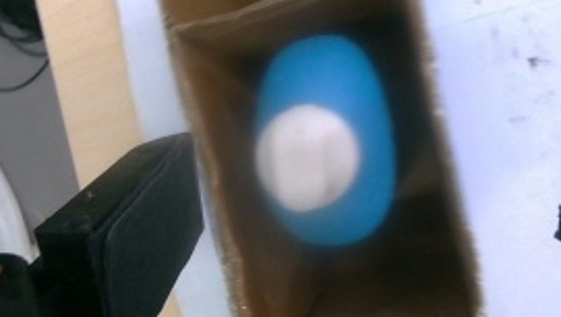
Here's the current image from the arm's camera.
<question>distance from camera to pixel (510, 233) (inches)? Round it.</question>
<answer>It's roughly 12 inches from the lens.</answer>
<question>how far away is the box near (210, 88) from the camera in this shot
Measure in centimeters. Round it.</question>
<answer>The camera is 20 centimeters from the box near (210, 88).</answer>
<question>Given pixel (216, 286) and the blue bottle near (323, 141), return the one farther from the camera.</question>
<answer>That's pixel (216, 286).</answer>
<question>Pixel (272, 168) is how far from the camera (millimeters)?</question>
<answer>It's 141 millimeters away.</answer>
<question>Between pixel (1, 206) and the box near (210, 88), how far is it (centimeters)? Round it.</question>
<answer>Straight line: 129 centimeters.</answer>
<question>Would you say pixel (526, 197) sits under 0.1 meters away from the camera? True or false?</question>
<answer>False.</answer>
